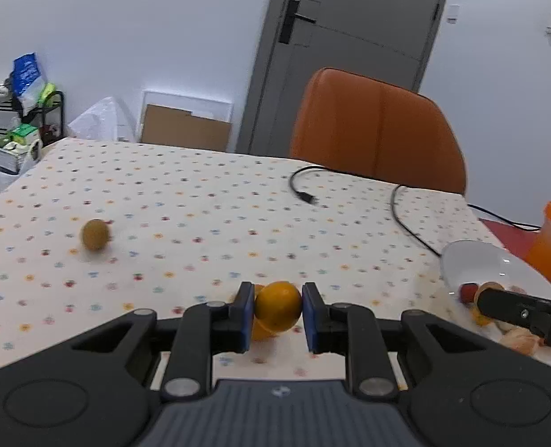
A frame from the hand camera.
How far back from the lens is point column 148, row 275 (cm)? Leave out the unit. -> 25.0
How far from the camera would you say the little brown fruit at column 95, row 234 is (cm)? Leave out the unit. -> 24.8
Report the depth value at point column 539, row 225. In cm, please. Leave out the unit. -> 82.3
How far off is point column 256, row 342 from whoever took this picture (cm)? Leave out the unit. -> 22.3
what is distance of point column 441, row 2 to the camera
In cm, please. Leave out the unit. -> 131.6
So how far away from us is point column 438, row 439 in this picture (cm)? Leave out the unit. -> 4.3
